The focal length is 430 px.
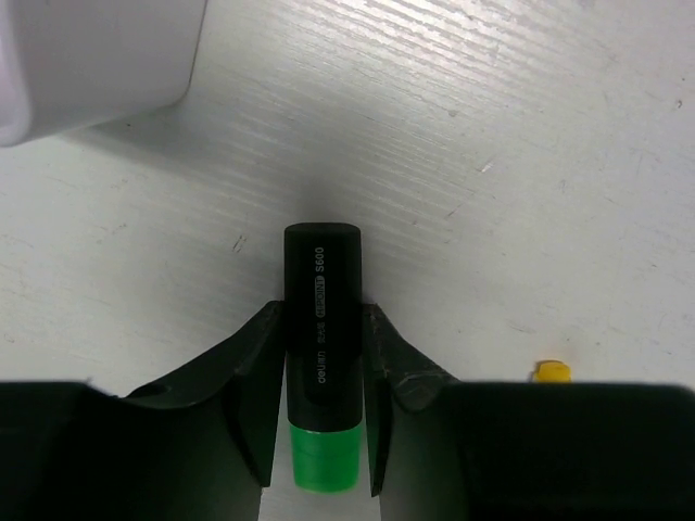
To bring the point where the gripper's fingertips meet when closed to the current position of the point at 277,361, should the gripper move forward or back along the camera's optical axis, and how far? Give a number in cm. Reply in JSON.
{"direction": "back", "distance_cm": 3.9}

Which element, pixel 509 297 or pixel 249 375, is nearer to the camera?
pixel 249 375

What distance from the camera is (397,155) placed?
0.426 ft

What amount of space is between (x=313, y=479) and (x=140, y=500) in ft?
0.377

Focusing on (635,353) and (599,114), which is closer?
(599,114)

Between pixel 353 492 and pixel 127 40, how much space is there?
0.598 ft

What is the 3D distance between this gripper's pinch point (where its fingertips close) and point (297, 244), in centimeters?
3.1

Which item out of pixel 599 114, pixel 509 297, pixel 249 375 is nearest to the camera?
pixel 249 375

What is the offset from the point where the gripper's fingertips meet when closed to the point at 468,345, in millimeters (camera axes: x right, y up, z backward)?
(52, -13, -6)

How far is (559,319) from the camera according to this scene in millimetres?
150

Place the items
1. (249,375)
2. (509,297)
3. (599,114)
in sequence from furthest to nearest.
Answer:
(509,297) → (599,114) → (249,375)

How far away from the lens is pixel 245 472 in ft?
0.254

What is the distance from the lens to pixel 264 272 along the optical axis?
145mm

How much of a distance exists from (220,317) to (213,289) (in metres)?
0.011

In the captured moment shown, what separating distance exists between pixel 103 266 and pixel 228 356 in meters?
0.079

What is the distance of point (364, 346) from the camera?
0.388ft

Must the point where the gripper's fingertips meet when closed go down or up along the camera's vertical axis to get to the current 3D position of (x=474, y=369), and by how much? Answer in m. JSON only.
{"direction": "down", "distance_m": 0.022}

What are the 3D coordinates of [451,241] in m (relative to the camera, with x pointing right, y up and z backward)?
(0.037, 0.008, -0.140)

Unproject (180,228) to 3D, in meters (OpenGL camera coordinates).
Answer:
(-0.052, 0.012, -0.140)

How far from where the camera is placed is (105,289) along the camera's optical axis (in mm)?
149

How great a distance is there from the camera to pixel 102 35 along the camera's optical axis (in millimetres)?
66

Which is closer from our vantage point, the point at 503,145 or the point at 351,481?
the point at 503,145

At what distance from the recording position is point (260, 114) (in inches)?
4.96

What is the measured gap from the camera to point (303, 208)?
0.449 ft

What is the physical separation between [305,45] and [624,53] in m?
0.089

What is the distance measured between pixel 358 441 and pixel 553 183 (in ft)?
0.356

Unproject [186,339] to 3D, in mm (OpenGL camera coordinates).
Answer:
(-56, -27, -156)
